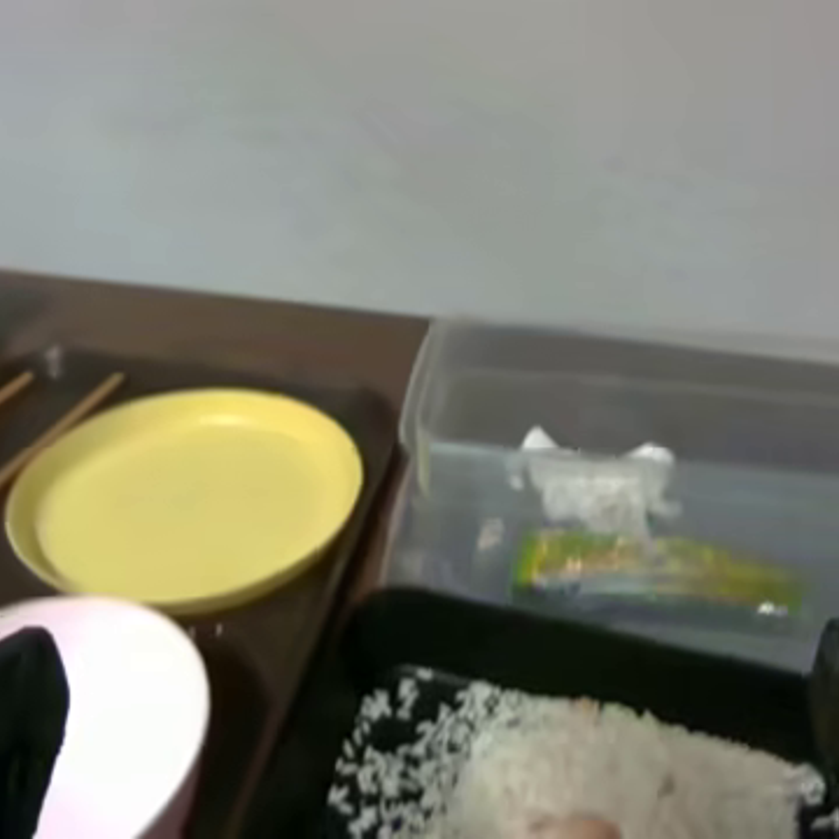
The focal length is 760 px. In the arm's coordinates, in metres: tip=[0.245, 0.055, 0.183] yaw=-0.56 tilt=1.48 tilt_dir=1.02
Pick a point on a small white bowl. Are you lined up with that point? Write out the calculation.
Small white bowl: pixel (120, 791)
Going straight down, the gripper lands: below the picture
Error right in the picture ≈ -0.111 m
Error up in the picture ≈ 0.102 m
Picture right, in the arm's axes = (cos(yaw), sin(yaw)) = (cos(-0.56), sin(-0.56)) = (0.847, -0.531)
Picture up, in the arm's axes = (-sin(yaw), cos(yaw)) = (0.531, 0.847)
Move = error right · picture right + error up · picture up = -0.111 · (0.847, -0.531) + 0.102 · (0.531, 0.847) = (-0.040, 0.145) m
New position = tip + move = (0.245, 0.055) + (-0.040, 0.145) = (0.205, 0.200) m
Length of the move = √((-0.040)² + 0.145²) = 0.150 m
Lined up (within 0.02 m)? 0.150 ≥ 0.02, so no
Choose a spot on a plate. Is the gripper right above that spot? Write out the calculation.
Plate: pixel (187, 499)
Going straight down, the gripper lands: below the picture
Error right in the picture ≈ -0.134 m
Error up in the picture ≈ 0.276 m
Picture right, in the arm's axes = (cos(yaw), sin(yaw)) = (cos(-0.56), sin(-0.56)) = (0.847, -0.531)
Picture up, in the arm's axes = (-sin(yaw), cos(yaw)) = (0.531, 0.847)
Move = error right · picture right + error up · picture up = -0.134 · (0.847, -0.531) + 0.276 · (0.531, 0.847) = (0.033, 0.305) m
New position = tip + move = (0.245, 0.055) + (0.033, 0.305) = (0.278, 0.360) m
Length of the move = √(0.033² + 0.305²) = 0.307 m
Lined up (within 0.02 m)? 0.307 ≥ 0.02, so no
